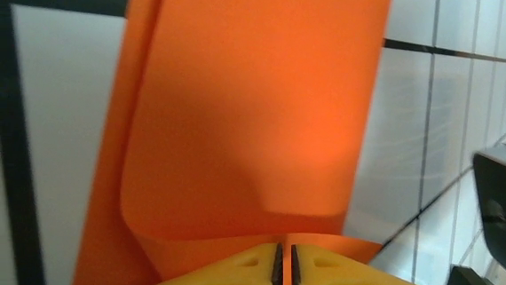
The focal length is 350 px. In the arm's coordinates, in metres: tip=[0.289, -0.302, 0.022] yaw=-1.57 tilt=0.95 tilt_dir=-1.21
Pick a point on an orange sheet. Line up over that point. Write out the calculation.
Orange sheet: at (235, 127)
Spot straight below the gripper: (256, 246)
Error right in the picture ≈ -0.008 m
Error up in the picture ≈ 0.035 m
Picture right, in the arm's axes = (cos(yaw), sin(yaw)) = (cos(-1.57), sin(-1.57)) = (0.001, -1.000)
Picture up, in the arm's axes = (-sin(yaw), cos(yaw)) = (1.000, 0.001)
Move = error right × picture right + error up × picture up = -0.008 × (0.001, -1.000) + 0.035 × (1.000, 0.001) = (0.035, 0.008) m
New position = tip + move = (0.289, -0.302) + (0.035, 0.008) = (0.324, -0.294) m
Length of the move = √(0.035² + 0.008²) = 0.036 m
Lined up before the move (within 0.02 m)? 0.036 ≥ 0.02, so no
